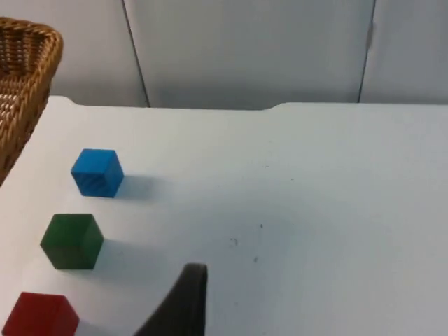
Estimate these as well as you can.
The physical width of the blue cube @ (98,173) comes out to 7.7 cm.
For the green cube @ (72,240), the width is 7.6 cm.
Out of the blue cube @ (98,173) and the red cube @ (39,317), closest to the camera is the red cube.
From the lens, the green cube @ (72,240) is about 50.4 cm away.
